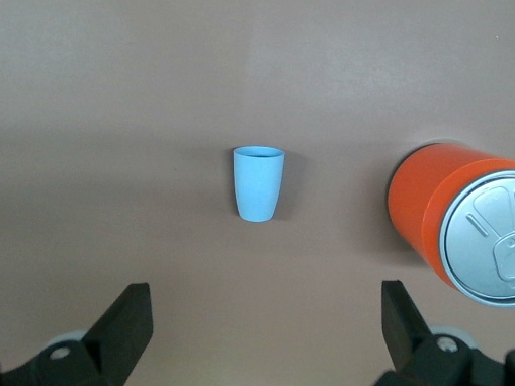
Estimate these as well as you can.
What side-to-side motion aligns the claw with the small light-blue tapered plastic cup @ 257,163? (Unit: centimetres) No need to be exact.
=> Best guess: 4 cm left.
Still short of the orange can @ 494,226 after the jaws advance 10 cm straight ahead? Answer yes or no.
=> Yes.
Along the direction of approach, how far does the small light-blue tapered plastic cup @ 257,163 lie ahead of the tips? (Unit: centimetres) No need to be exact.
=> Something like 41 cm.
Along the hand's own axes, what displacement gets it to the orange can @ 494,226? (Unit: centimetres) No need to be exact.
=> Go 24 cm right, 7 cm down and 28 cm forward.
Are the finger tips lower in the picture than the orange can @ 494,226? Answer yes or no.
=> Yes.
